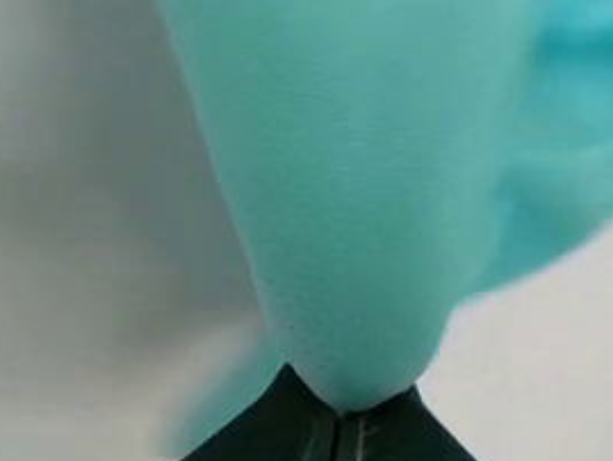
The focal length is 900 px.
The spot at pixel (153,416) — depth, in centimeters? A rough figure will do. Write numbers in words.
twenty-eight centimetres
The spot at pixel (548,67) — depth, in centimeters? A rough figure will do. Write numbers in words.
twenty-three centimetres
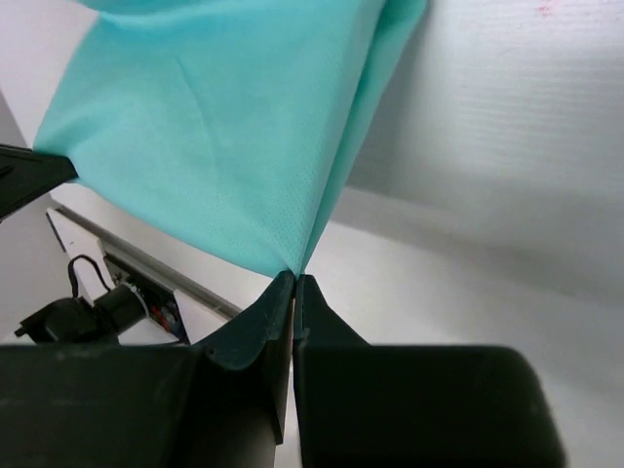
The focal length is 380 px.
The spot at pixel (448,320) — depth, in centimeters? A rough figure will do. Write numbers in words.
twenty-four centimetres
The spot at pixel (58,170) — depth, in centimeters? A rough figure will do. Write numbers in words.
twenty-seven centimetres
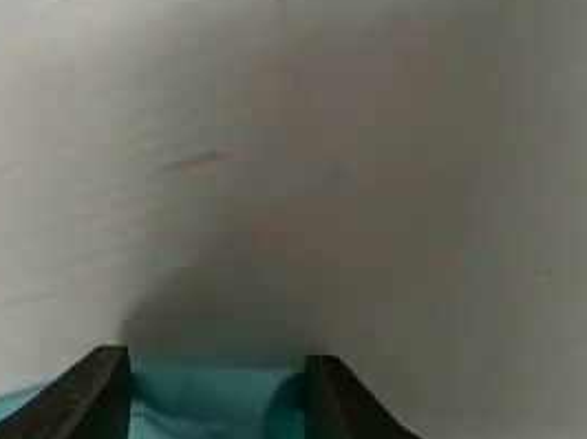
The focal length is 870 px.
The spot at pixel (43,18) — depth, in centimeters? A rough figure will do. Write numbers in words.
twelve centimetres
The spot at pixel (404,18) — depth, in centimeters? A rough figure will do. Write numbers in words.
twelve centimetres
